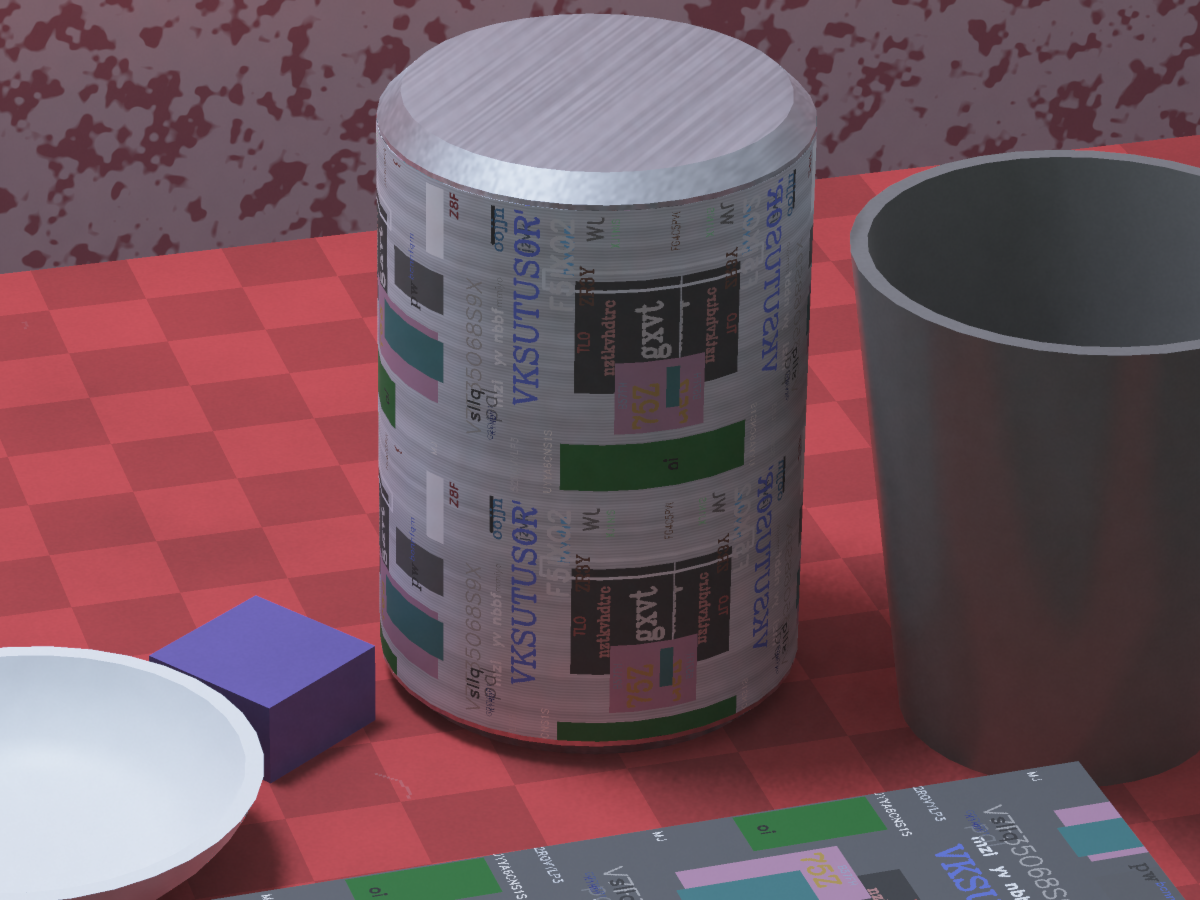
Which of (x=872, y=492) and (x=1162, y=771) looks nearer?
(x=1162, y=771)

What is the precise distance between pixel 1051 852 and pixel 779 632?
0.324 ft

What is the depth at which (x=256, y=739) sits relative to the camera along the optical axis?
82.4 centimetres

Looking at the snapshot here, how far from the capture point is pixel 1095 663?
0.834 m

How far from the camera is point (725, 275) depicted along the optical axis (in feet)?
2.683

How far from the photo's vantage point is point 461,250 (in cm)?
81.6

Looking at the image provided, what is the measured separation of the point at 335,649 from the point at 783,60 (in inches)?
12.88

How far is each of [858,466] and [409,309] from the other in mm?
148

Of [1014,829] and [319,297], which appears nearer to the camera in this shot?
[1014,829]

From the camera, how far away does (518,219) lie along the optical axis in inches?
31.81

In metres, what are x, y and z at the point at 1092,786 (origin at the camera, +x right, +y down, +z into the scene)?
(0.079, 0.054, 0.797)

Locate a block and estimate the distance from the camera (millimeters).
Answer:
(282, 678), 849 millimeters

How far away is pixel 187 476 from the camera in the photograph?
0.945 metres

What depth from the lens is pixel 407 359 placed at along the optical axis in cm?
83.6

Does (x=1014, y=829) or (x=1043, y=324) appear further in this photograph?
(x=1043, y=324)

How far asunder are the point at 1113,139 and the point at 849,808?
1.388 feet

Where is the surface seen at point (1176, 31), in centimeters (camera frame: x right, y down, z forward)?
(13.6, -9.9, 117.5)

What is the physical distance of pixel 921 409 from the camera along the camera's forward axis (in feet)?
2.691
